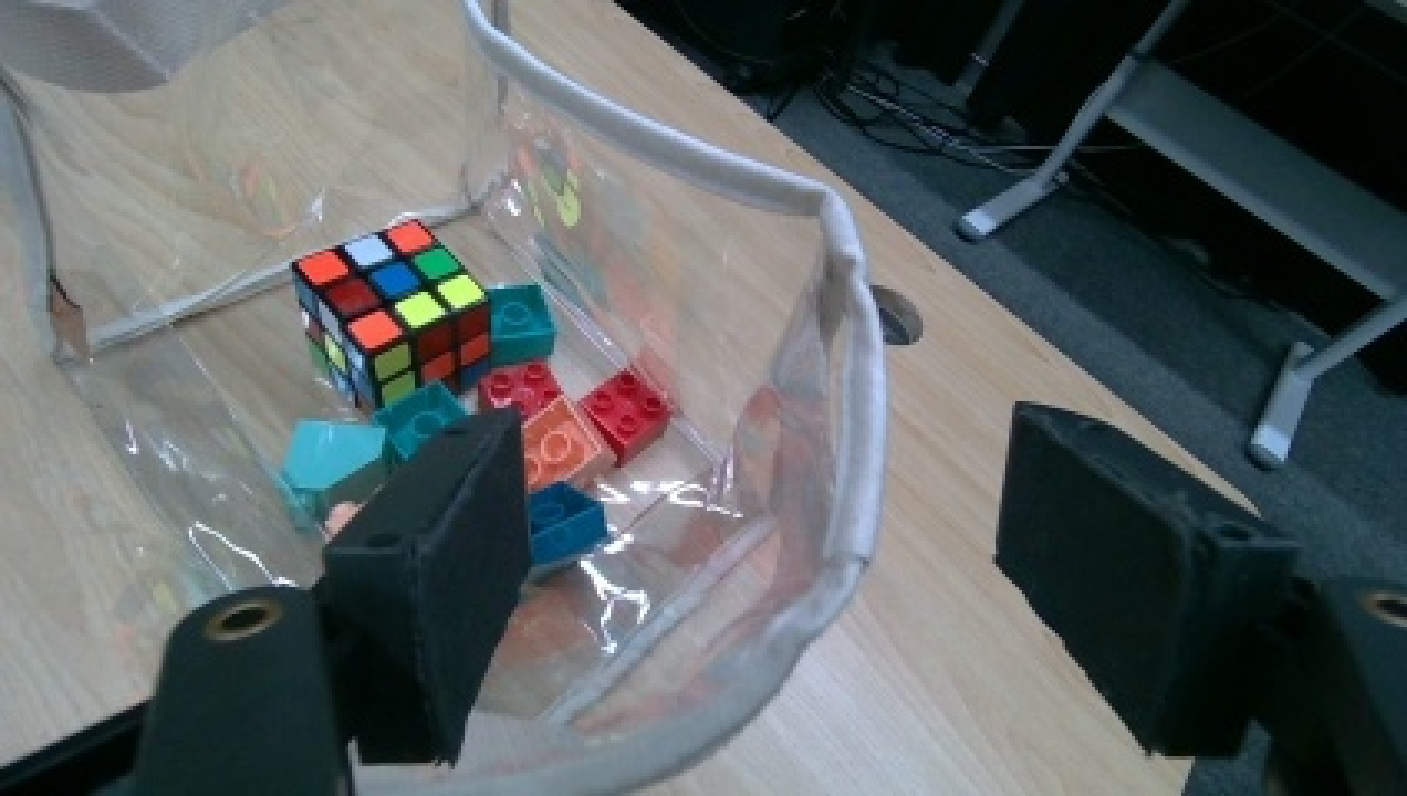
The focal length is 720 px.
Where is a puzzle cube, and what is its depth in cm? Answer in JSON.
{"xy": [393, 303], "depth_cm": 28.1}
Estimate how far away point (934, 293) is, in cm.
47.2
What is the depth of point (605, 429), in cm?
32.1
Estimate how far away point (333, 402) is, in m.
0.312
